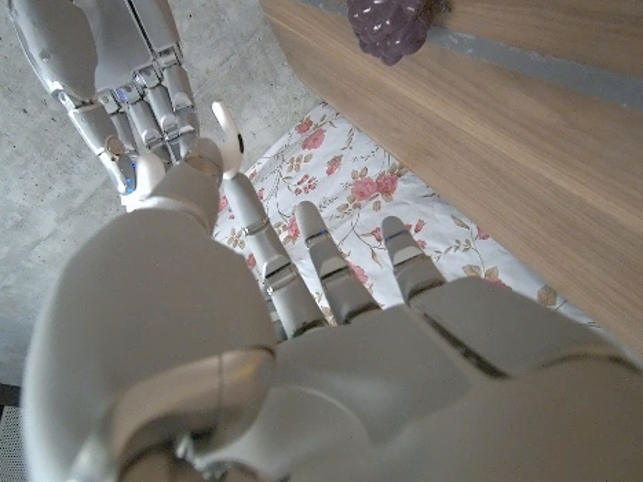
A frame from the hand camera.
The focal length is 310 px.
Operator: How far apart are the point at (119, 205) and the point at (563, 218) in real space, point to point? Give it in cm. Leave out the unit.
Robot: 100.0
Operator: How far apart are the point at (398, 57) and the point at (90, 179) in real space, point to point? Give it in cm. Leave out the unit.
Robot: 86.9
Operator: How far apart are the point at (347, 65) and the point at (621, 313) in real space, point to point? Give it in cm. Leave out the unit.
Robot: 45.2
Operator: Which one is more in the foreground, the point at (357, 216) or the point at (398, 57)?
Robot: point at (398, 57)
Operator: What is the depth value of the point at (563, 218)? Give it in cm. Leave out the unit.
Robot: 32.2
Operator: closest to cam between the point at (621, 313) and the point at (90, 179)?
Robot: point at (621, 313)
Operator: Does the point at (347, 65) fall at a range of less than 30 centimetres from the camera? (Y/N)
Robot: N.
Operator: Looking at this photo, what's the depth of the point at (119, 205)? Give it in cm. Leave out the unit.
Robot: 85.7
